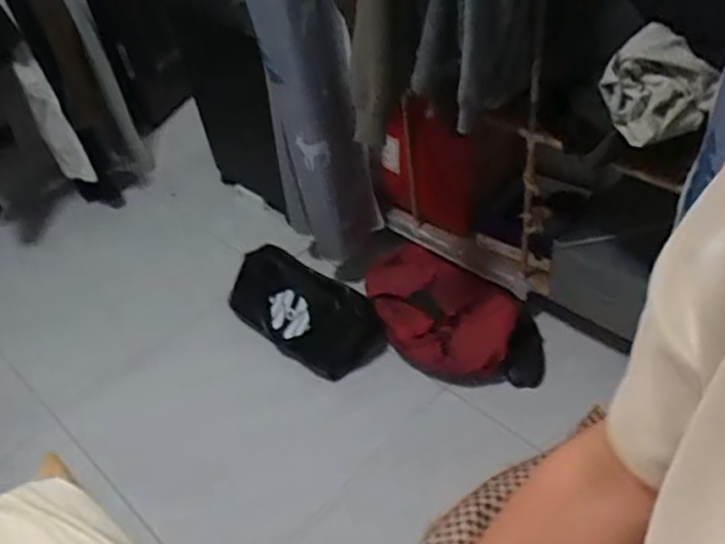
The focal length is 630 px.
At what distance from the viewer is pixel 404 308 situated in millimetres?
1844

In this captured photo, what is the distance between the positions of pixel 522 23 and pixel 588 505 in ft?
3.447

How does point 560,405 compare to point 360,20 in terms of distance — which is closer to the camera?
point 360,20

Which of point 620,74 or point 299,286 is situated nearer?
point 620,74

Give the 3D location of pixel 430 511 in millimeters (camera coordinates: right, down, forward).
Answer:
(173, 608, 1601)

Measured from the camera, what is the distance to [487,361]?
179.0 cm

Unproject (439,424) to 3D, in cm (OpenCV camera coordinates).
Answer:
(20.9, 41.1, 170.1)

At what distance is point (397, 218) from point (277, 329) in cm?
55.3

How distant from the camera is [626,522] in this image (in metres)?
0.410

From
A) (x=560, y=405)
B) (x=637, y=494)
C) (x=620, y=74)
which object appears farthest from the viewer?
(x=560, y=405)

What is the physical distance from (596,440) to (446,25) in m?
1.048

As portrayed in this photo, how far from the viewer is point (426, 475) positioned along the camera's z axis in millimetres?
1637

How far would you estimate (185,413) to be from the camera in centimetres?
191.3

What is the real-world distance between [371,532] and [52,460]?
77.3 centimetres

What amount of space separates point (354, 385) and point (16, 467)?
3.176 feet

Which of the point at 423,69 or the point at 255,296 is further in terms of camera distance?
the point at 255,296

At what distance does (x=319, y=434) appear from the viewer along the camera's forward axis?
5.881 feet

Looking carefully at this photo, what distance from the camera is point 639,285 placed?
5.354 feet

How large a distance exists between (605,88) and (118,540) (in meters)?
1.204

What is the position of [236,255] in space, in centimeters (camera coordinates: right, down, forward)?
(-51.7, -6.8, 258.8)

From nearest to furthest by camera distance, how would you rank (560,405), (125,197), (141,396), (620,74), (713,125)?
1. (713,125)
2. (620,74)
3. (560,405)
4. (141,396)
5. (125,197)

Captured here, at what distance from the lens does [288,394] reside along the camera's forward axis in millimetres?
1899

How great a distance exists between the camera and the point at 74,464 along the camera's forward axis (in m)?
1.771
